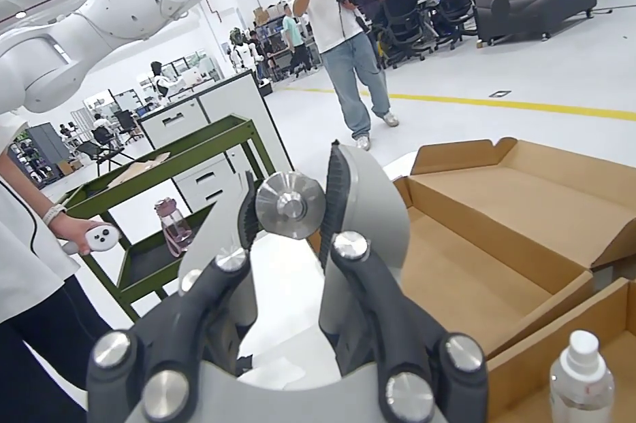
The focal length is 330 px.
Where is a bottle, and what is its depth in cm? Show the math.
Position in the image: (581, 405)
Opposite edges: (549, 394), (614, 394)
Size in pixels = 614 - 549 = 65 px
Actual size: about 3.9 cm
Distance from the camera = focal length * actual size / size in pixels = 330 * 3.9 / 65 = 19.8 cm
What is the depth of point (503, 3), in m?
2.84
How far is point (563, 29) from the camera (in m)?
2.81
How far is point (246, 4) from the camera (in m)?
6.17
